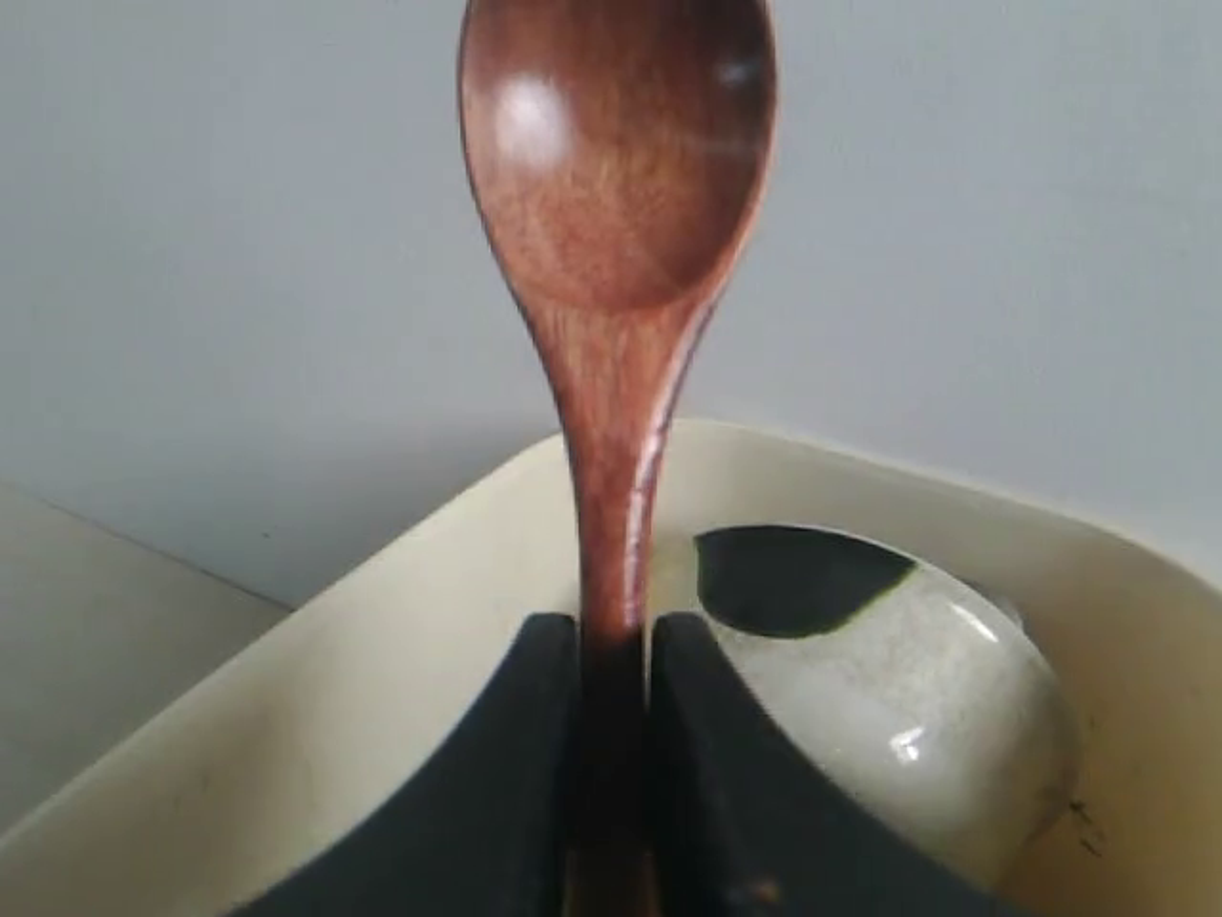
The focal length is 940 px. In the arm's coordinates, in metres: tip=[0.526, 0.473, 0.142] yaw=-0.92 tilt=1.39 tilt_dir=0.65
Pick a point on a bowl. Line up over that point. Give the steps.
Bowl: pixel (900, 707)
Where the gripper would land: (618, 685)
Offset right in the picture ≈ 0.066 m
Offset up in the picture ≈ 0.063 m, ignoring height (the point only appears below the landing spot because of the viewpoint)
Picture right, in the arm's axes = (cos(yaw), sin(yaw)) = (cos(-0.92), sin(-0.92)) = (0.606, -0.796)
Picture up, in the arm's axes = (-sin(yaw), cos(yaw)) = (0.796, 0.606)
Move = offset right · picture right + offset up · picture up = 0.066 · (0.606, -0.796) + 0.063 · (0.796, 0.606) = (0.090, -0.014) m
Target = tip + move = (0.526, 0.473) + (0.090, -0.014) = (0.616, 0.459) m
Distance to move = √(0.090² + (-0.014)²) = 0.091 m
Lined up before moving (within 0.02 m)? 0.091 ≥ 0.02, so no
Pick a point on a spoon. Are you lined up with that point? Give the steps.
Spoon: pixel (615, 153)
Where the gripper would land: (618, 685)
Offset right in the picture ≈ -0.001 m
Offset up in the picture ≈ 0.023 m
Picture right, in the arm's axes = (cos(yaw), sin(yaw)) = (cos(-0.92), sin(-0.92)) = (0.606, -0.796)
Picture up, in the arm's axes = (-sin(yaw), cos(yaw)) = (0.796, 0.606)
Move = offset right · picture right + offset up · picture up = -0.001 · (0.606, -0.796) + 0.023 · (0.796, 0.606) = (0.018, 0.015) m
Target = tip + move = (0.526, 0.473) + (0.018, 0.015) = (0.544, 0.488) m
Distance to move = √(0.018² + 0.015²) = 0.023 m
Lined up (within 0.02 m)? 0.023 ≥ 0.02, so no
